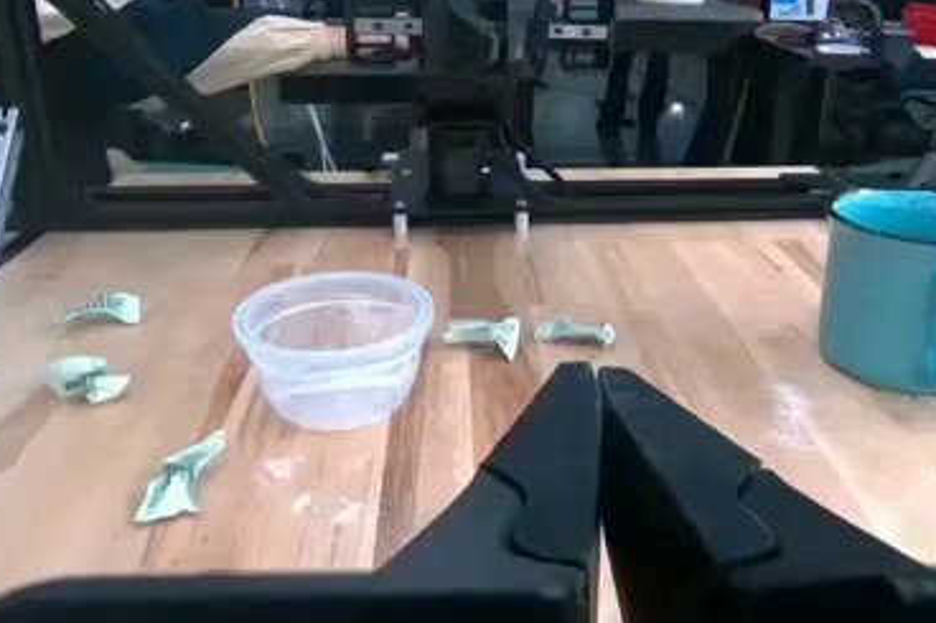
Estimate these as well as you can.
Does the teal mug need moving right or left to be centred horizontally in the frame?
Left.
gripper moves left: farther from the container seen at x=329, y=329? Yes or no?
No.
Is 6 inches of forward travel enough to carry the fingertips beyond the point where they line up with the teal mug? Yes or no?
No.
